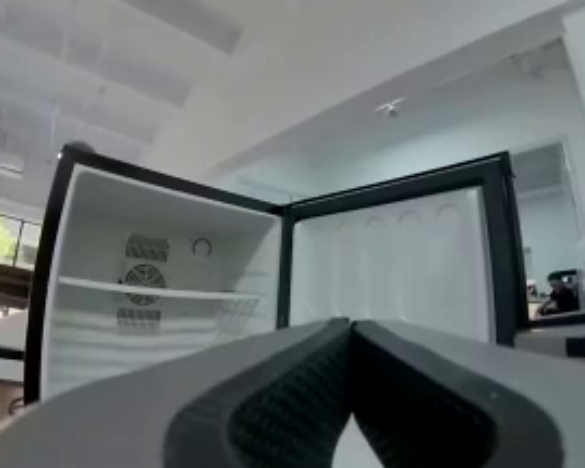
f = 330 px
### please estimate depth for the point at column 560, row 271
4.38 m.

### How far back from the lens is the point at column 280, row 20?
2.87 m.

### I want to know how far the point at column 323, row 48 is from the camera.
2.22 m.

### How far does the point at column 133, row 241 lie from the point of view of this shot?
0.70 m.

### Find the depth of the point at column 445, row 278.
0.41 m.

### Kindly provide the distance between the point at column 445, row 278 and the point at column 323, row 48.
2.33 m.

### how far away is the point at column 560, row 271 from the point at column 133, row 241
6.00 m.

